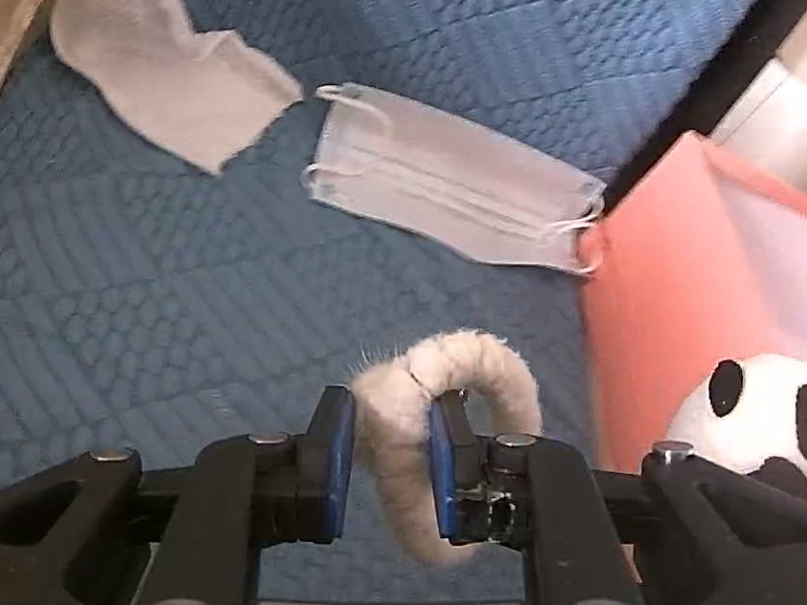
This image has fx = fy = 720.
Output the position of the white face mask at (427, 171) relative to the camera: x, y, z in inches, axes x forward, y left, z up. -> (16.8, -0.7, 1.7)
